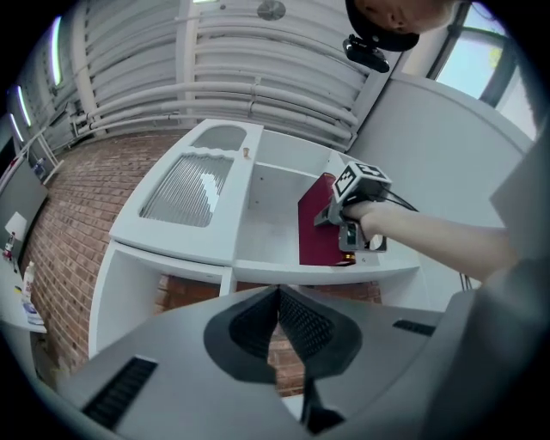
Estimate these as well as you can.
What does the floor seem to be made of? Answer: Reddish-brown brick
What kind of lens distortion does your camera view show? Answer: Wide-angle, fisheye distortion
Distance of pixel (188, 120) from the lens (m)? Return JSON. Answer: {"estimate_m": 0.974}
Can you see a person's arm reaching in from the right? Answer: Yes
